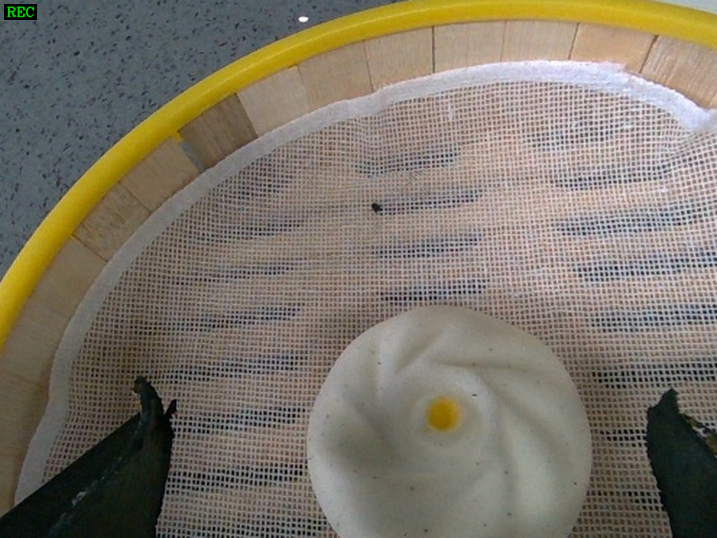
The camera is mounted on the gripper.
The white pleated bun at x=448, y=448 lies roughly 10 mm from the fingertips.
